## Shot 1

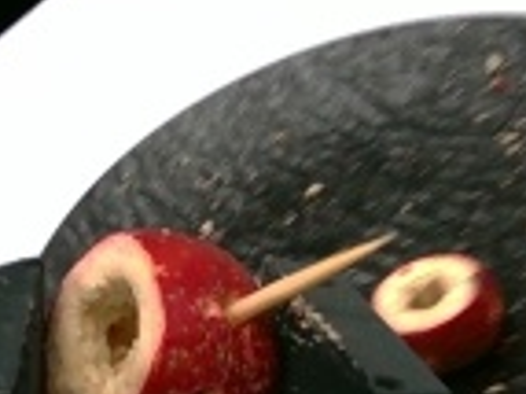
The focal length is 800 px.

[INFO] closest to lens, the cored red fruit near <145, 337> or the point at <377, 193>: the cored red fruit near <145, 337>
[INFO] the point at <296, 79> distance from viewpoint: 31.7 cm
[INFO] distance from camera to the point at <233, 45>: 41.2 cm
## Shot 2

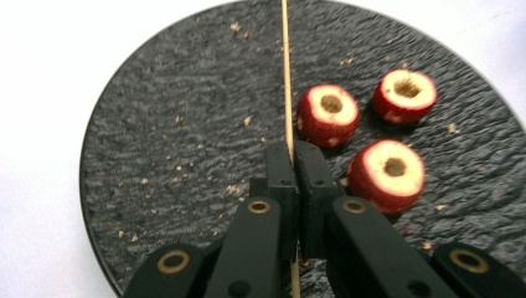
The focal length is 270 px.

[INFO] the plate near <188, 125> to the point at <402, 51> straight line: 13.8 cm
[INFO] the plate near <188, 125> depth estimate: 13.3 cm
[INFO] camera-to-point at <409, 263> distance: 5.0 cm
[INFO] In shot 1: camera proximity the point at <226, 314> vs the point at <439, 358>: the point at <226, 314>
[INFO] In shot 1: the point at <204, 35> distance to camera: 43.7 cm
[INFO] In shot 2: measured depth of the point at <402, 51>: 16.7 cm
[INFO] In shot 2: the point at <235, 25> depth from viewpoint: 16.9 cm
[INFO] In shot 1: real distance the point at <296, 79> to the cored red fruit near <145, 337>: 24.0 cm
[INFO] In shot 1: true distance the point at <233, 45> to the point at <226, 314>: 33.6 cm
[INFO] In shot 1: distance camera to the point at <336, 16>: 39.0 cm
